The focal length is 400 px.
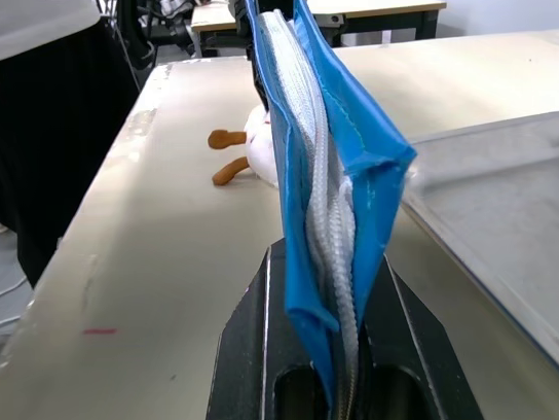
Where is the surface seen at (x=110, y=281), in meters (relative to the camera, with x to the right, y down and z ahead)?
(-0.096, 0.041, 0.226)

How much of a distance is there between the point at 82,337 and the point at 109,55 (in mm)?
760

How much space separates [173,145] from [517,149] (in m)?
0.291

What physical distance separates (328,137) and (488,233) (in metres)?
0.190

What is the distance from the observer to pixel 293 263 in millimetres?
66

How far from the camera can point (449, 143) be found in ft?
0.925

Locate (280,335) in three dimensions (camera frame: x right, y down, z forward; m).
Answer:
(0.000, 0.019, 0.061)

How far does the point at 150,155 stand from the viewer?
365 millimetres

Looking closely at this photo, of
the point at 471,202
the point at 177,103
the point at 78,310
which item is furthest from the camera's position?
the point at 177,103

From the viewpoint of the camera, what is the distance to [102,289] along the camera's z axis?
0.725 ft

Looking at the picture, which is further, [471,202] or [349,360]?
[471,202]

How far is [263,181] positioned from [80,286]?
0.481 ft

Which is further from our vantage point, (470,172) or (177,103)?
(177,103)

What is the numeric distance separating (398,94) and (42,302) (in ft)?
1.312

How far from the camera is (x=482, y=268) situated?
0.195 metres

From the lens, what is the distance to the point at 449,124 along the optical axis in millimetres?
373

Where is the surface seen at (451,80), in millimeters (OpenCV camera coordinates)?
(207, -155, 485)

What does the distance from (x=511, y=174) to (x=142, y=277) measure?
260 millimetres

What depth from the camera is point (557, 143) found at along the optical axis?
304mm

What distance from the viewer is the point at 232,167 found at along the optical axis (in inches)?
12.14

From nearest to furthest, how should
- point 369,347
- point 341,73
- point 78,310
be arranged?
1. point 369,347
2. point 341,73
3. point 78,310

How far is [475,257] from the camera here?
202 millimetres
